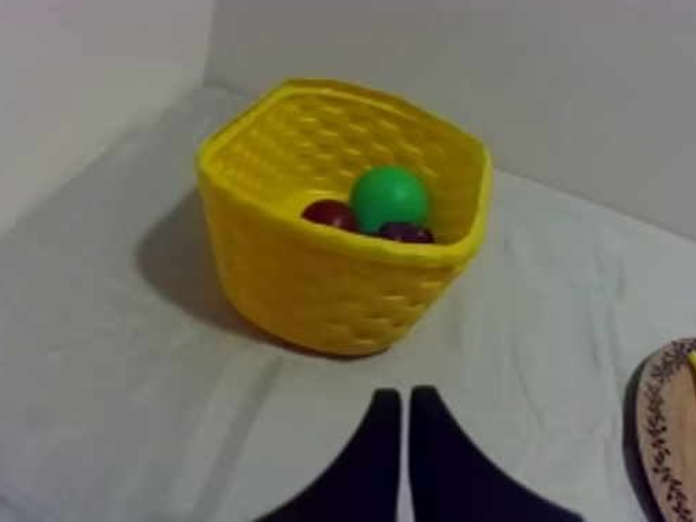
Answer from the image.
**Question:** Checking: how far is pixel <649, 57> from my camera right now?
**Answer:** 0.533 metres

**Question:** Depth reading at pixel <525, 469>?
**Answer:** 0.311 metres

**Question:** Out of pixel <474, 211> and pixel <642, 60>, which one is the farther away?
**Answer:** pixel <642, 60>

**Question:** Give the depth of pixel <168, 274> relative to the camera.
**Answer:** 0.399 metres

**Question:** Guess how far pixel <261, 251> is from the lens.
**Answer:** 0.306 metres

**Question:** Pixel <649, 57> and pixel <261, 251>: distance?
**Answer:** 0.522 metres

